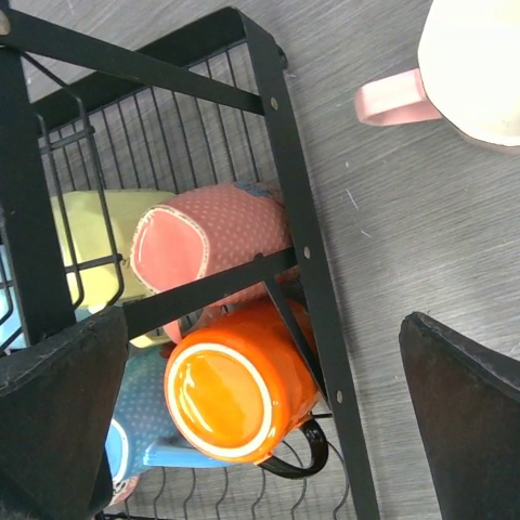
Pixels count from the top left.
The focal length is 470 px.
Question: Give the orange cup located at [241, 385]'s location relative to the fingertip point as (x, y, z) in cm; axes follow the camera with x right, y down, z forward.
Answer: (-1.4, 4.9, 11.3)

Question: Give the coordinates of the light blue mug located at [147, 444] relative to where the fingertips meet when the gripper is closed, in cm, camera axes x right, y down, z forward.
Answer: (-7.3, 9.2, 13.9)

